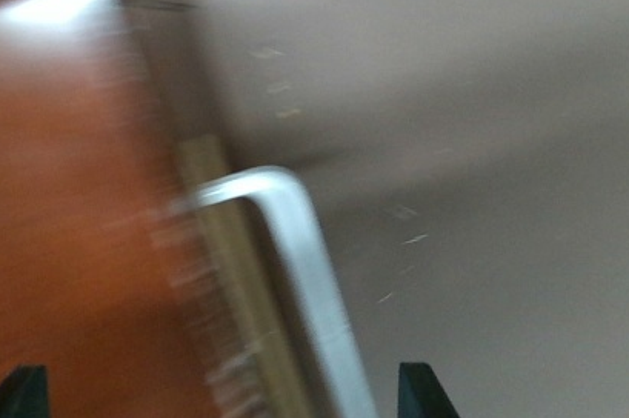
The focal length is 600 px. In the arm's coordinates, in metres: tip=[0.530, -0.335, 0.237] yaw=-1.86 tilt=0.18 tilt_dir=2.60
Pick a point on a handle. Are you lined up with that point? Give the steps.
Handle: at (276, 189)
Where the gripper would land: (241, 282)
Error right in the image ≈ 0.012 m
Error up in the image ≈ 0.026 m
Image right, in the arm's axes = (cos(yaw), sin(yaw)) = (cos(-1.86), sin(-1.86)) = (-0.285, -0.958)
Image up, in the arm's axes = (-sin(yaw), cos(yaw)) = (0.958, -0.285)
Move = error right × image right + error up × image up = 0.012 × (-0.285, -0.958) + 0.026 × (0.958, -0.285) = (0.021, -0.019) m
Goal = tip + move = (0.530, -0.335) + (0.021, -0.019) = (0.551, -0.354) m
Distance to move = √(0.021² + (-0.019)²) = 0.028 m
Lined up (within 0.02 m)? 0.028 ≥ 0.02, so no
